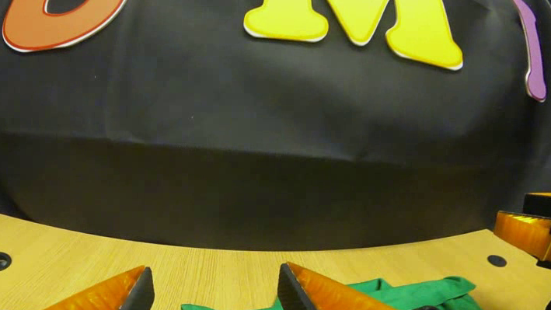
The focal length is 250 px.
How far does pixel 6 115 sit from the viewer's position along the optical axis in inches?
7.88

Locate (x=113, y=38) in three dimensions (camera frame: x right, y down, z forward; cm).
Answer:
(-19.7, -17.8, 23.8)

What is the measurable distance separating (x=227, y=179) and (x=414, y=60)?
364 millimetres

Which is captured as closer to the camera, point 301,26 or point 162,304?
point 162,304

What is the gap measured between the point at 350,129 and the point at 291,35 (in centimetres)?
15.7

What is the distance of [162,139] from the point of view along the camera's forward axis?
0.884 ft

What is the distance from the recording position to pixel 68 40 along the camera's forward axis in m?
0.220

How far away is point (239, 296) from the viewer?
0.835 ft

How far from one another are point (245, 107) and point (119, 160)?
0.572 ft

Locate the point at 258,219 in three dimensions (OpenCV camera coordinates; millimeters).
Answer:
(-21, 98, 322)

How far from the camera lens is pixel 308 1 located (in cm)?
29.1

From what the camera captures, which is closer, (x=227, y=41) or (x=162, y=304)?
(x=162, y=304)

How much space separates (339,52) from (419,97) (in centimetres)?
15.5

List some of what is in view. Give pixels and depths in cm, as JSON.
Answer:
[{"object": "wooden table", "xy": [204, 266], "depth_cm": 29.7}]

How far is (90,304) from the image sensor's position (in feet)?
0.212

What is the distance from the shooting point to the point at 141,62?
25.2cm

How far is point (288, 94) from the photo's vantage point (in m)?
0.299
